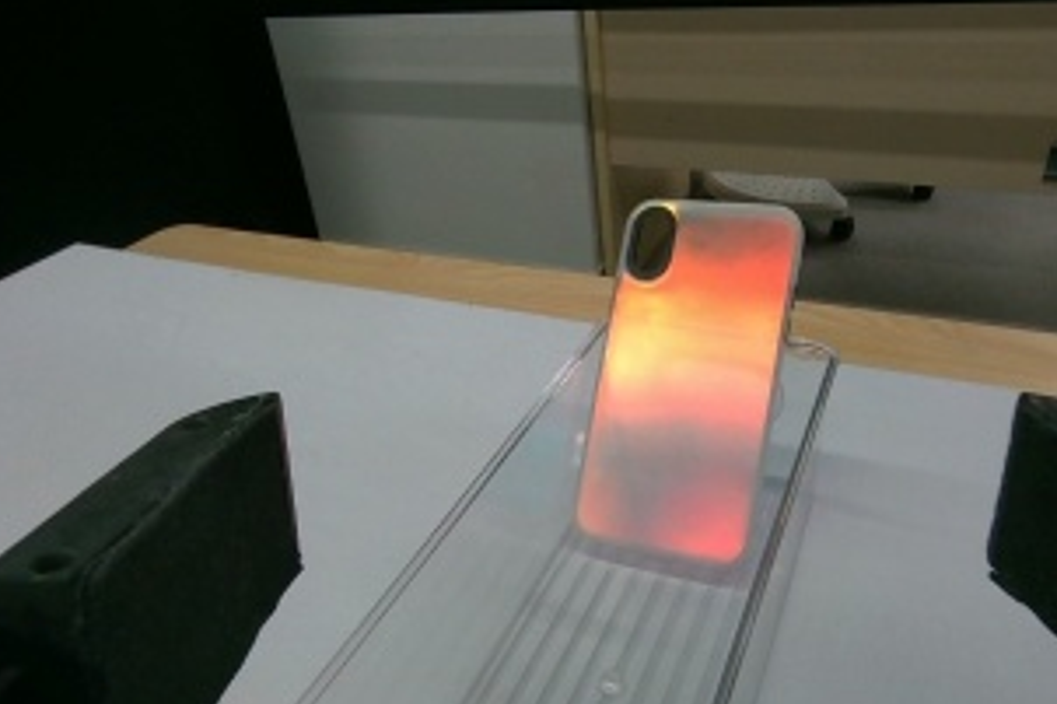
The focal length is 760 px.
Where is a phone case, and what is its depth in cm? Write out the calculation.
Pixel: (673, 446)
Edge pixels: (656, 551), (718, 206)
Size in the image = √((718 - 656)² + (551 - 206)²) = 351 px
Actual size ≈ 14.1 cm
Depth = focal length × actual size / size in the image = 760 × 14.1 / 351 = 30.5 cm
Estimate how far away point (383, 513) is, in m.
0.349
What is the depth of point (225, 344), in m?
0.491
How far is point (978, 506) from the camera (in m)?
0.318
